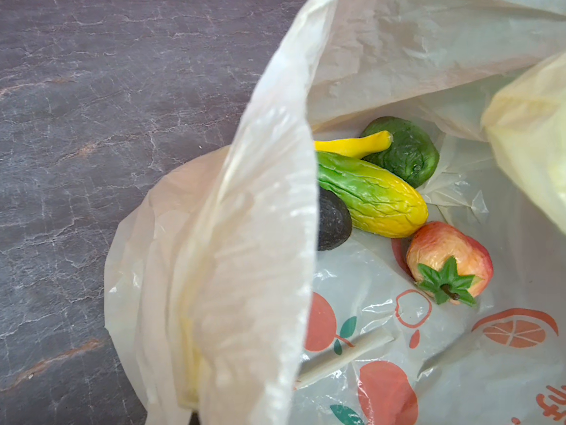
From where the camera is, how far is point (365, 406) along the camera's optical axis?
0.24 m

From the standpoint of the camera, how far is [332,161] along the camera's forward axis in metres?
0.29

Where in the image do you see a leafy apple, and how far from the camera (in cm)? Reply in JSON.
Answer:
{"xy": [449, 257], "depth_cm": 27.6}

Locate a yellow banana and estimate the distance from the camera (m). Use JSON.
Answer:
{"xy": [353, 143], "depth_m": 0.309}

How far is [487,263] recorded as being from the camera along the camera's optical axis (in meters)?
0.28

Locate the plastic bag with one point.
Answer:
(257, 282)

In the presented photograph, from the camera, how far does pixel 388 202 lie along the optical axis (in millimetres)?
292

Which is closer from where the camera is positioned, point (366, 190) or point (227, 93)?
point (366, 190)

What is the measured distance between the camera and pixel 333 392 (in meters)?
0.23

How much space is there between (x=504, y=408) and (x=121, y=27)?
499 millimetres

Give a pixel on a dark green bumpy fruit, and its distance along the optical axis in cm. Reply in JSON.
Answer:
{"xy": [404, 151], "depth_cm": 31.5}

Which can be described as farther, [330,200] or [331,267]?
[331,267]

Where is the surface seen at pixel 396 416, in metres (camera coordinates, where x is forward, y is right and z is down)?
(0.238, 0.073, 0.128)

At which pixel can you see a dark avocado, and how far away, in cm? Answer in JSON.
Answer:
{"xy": [331, 222], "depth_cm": 25.7}

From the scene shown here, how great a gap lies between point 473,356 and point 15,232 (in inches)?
13.85

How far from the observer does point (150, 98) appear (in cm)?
33.4

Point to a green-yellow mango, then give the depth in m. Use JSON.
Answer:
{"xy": [369, 196], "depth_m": 0.289}

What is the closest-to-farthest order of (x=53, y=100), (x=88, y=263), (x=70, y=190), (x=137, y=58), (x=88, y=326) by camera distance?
(x=88, y=326)
(x=88, y=263)
(x=70, y=190)
(x=53, y=100)
(x=137, y=58)

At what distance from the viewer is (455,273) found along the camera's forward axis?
27.4 cm

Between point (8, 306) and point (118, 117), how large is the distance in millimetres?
193

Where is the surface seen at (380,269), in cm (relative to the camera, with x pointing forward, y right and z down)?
(29.6, 7.8, 4.5)

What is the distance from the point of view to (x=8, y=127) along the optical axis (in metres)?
0.26

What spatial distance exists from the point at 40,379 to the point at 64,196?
0.443 ft
